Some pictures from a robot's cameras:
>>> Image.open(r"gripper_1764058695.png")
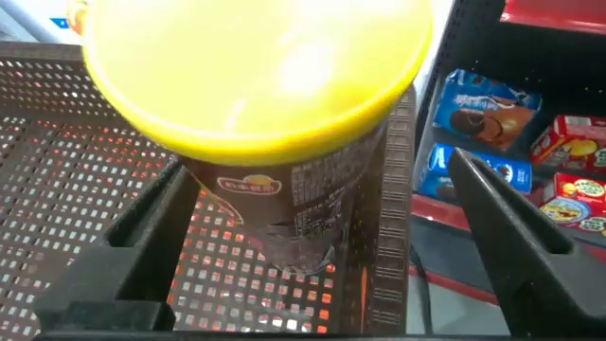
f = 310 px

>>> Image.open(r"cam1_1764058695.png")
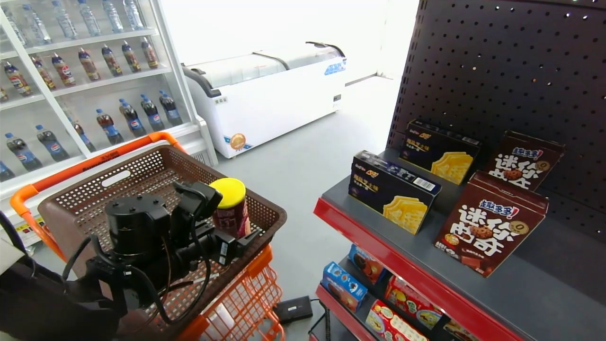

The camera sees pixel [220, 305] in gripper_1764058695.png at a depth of 228 mm.
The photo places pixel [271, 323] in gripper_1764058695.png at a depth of 219 mm.
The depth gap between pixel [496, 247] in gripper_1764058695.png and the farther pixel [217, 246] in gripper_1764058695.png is 152 mm.
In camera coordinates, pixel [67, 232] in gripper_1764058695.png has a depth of 265 mm.
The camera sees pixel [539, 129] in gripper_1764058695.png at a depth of 532 mm.
